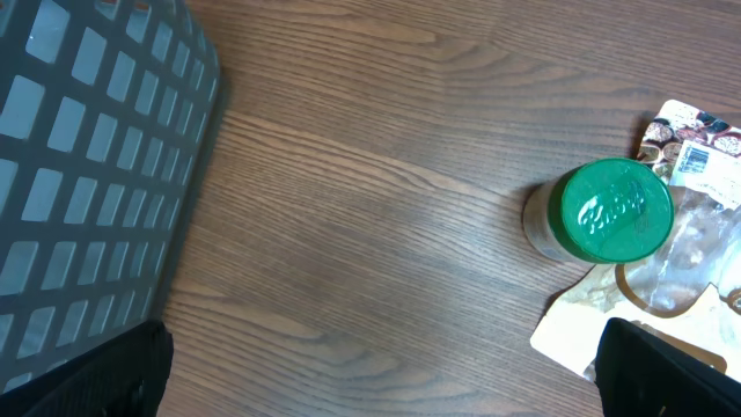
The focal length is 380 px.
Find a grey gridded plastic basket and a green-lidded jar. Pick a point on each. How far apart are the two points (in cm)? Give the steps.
Grey gridded plastic basket: at (111, 90), depth ≈ 20.2 cm
Green-lidded jar: at (598, 216), depth ≈ 22.7 cm
Difference across the image ≈ 28.6 cm
Depth difference = 22.7 − 20.2 = 2.5 cm
Straight-line distance = √(difference across the image² + depth difference²) = √(28.6² + 2.5²) = 28.7 cm
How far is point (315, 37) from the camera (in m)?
0.353
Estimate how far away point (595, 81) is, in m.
0.321
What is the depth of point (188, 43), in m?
0.259
